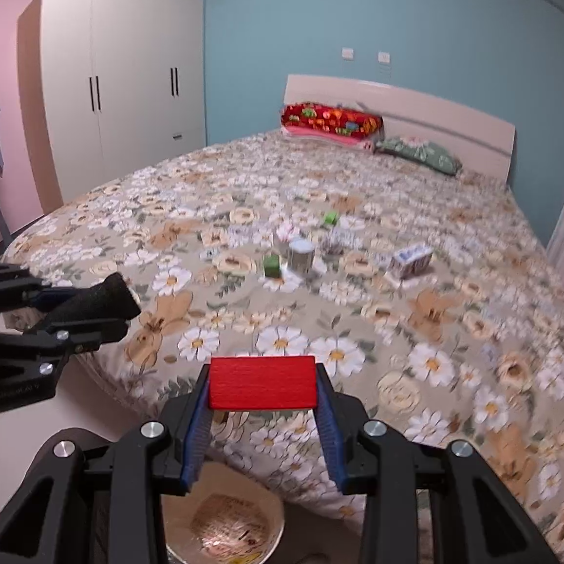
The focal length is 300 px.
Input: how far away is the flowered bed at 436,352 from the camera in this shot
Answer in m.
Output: Roughly 0.415 m.
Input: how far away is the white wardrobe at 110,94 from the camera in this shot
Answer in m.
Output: Roughly 1.584 m.
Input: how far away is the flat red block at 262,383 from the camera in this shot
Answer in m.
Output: Roughly 0.106 m.
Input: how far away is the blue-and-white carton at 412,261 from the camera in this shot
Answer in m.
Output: Roughly 0.571 m.
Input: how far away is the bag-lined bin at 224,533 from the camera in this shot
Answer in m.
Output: Roughly 0.613 m.
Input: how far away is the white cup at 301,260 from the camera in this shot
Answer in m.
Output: Roughly 0.560 m.
